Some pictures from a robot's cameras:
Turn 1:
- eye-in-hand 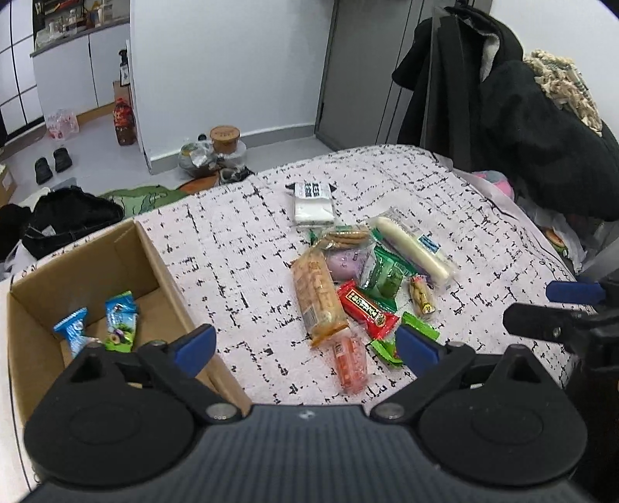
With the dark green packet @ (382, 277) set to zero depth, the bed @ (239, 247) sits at 1.9 inches.
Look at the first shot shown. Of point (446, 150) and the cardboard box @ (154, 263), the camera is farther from point (446, 150).
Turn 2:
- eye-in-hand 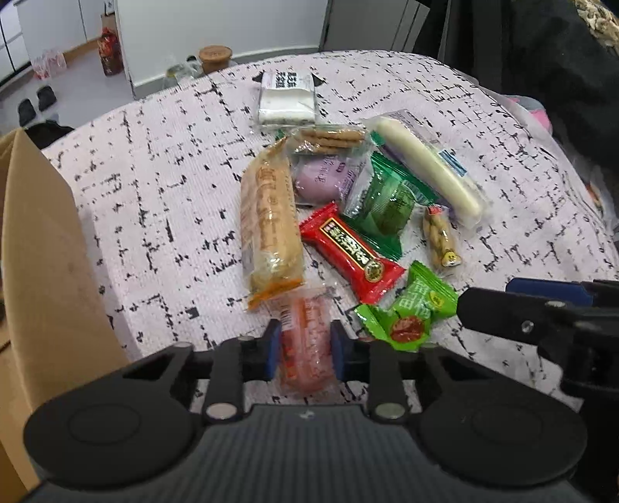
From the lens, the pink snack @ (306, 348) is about 5.1 inches away.
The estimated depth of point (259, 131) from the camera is 9.5 inches.
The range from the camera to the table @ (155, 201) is 7.8 inches.
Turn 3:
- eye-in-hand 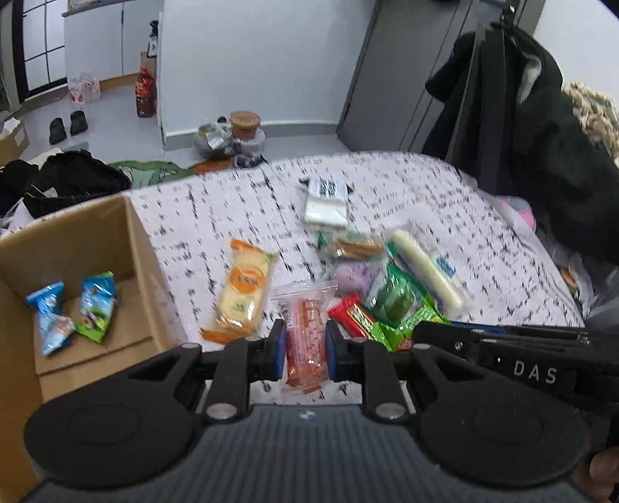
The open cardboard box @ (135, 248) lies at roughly 6.3 inches from the camera.
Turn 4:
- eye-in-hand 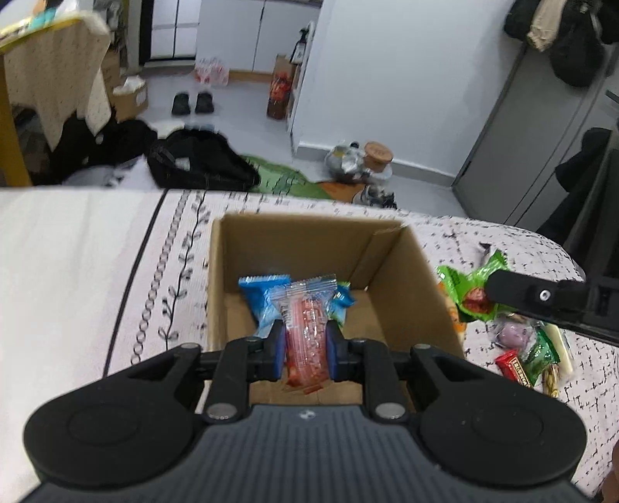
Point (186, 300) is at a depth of 9.9 inches.
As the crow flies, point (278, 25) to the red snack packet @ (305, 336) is 93.7 inches.
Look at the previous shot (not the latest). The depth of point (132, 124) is 49.3 inches.
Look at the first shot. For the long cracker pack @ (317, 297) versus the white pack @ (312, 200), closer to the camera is the long cracker pack.
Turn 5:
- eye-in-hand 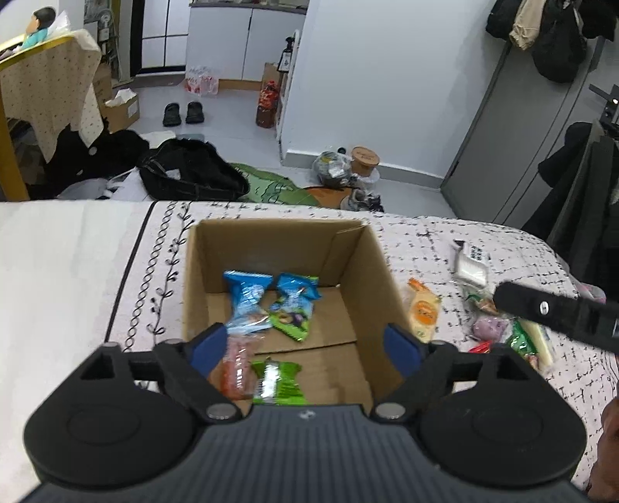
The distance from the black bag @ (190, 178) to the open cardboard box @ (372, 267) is 30.7 inches.
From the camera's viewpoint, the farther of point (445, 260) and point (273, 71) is point (273, 71).
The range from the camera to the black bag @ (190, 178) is 33.3 inches.
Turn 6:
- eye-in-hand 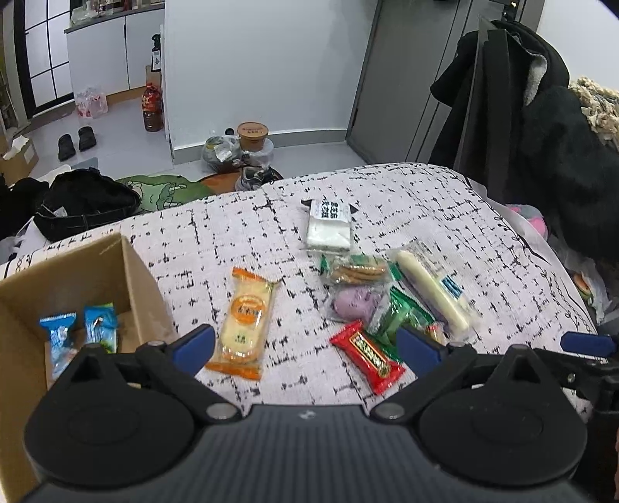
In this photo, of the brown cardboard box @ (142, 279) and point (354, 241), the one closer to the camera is the brown cardboard box @ (142, 279).
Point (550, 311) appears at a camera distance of 11.4 inches.
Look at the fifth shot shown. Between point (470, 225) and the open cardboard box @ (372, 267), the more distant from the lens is point (470, 225).
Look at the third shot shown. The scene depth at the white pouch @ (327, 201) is 13.2 inches.
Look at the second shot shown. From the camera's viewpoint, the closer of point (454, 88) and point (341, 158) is point (341, 158).
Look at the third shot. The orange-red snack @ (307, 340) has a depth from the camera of 5.3 inches.
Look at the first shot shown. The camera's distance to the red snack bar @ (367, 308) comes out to 11.3 inches.
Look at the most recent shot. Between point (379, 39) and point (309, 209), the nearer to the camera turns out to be point (309, 209).
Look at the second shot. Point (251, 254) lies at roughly 6.2 inches from the camera.
